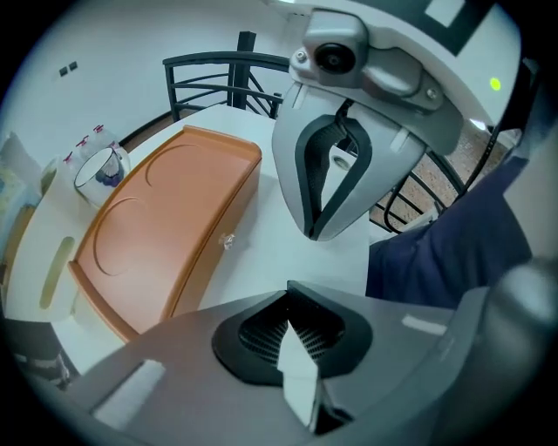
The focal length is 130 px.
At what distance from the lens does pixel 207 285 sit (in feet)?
0.453

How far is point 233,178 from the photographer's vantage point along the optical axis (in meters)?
0.145

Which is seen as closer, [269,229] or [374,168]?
[374,168]

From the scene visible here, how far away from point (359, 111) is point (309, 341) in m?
0.146

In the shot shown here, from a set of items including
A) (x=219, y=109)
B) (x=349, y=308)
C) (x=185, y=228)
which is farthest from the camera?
(x=219, y=109)

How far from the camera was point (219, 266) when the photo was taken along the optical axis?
0.508 feet

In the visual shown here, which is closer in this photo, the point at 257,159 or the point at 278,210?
the point at 257,159

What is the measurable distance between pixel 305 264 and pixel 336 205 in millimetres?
114

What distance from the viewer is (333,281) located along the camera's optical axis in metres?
0.182

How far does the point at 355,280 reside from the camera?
19.2cm

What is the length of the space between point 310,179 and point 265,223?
0.372 feet

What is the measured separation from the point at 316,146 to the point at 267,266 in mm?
149

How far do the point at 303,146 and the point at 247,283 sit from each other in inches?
6.29

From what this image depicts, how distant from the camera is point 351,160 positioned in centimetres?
42.2

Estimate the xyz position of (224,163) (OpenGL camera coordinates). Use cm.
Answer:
(-7.1, 7.3, -15.2)

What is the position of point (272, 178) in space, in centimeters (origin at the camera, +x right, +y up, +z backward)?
(-1.7, 8.7, -25.8)

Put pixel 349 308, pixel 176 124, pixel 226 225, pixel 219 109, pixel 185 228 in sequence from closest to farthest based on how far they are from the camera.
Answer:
1. pixel 349 308
2. pixel 185 228
3. pixel 226 225
4. pixel 176 124
5. pixel 219 109

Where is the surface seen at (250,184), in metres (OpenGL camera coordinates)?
(-0.043, 0.053, -0.181)

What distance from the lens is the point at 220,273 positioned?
151 mm

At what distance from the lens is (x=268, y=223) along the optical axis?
0.664 ft

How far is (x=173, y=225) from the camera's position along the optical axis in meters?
0.103

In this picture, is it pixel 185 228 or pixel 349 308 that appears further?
pixel 185 228

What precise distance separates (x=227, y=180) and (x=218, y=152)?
5.3 cm
